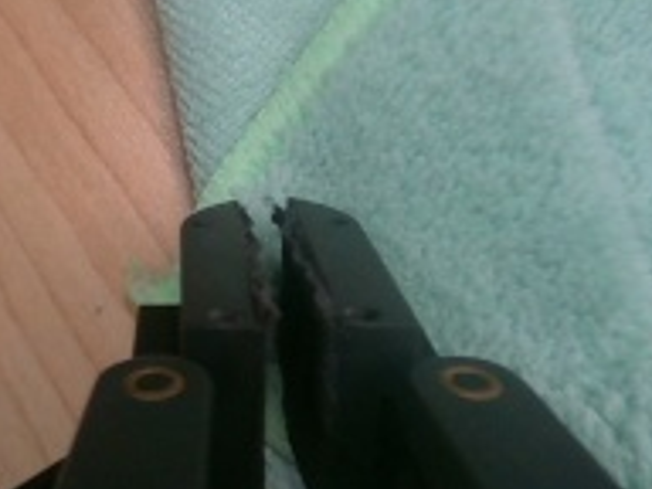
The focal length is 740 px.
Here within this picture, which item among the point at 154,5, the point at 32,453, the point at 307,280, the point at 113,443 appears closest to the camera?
the point at 113,443

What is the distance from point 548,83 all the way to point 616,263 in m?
0.03

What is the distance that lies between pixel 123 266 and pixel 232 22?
4.6cm

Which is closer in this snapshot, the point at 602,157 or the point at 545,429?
the point at 545,429

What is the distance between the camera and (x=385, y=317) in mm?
79

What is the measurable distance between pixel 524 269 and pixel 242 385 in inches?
1.88

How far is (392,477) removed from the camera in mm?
79

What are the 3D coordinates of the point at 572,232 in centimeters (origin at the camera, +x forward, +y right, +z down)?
(11.0, 3.3, -0.2)

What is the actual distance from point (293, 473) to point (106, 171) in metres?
0.06

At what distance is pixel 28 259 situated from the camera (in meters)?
0.12

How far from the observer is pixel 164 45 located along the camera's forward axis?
0.13m

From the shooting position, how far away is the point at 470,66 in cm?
12.4

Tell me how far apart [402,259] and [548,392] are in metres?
0.03

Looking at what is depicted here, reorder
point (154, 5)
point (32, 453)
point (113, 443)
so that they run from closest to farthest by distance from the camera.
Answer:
point (113, 443) → point (32, 453) → point (154, 5)

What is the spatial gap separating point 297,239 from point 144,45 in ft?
0.20

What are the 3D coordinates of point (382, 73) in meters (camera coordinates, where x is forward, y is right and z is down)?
(0.122, 0.009, -0.028)

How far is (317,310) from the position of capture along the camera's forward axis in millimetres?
83

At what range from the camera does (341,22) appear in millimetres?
127

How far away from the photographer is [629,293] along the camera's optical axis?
107mm

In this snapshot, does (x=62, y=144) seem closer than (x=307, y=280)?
No

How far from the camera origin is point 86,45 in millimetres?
134

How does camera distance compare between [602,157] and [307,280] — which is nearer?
[307,280]

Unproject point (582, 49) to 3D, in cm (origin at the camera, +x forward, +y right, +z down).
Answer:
(12.9, 4.1, -3.2)
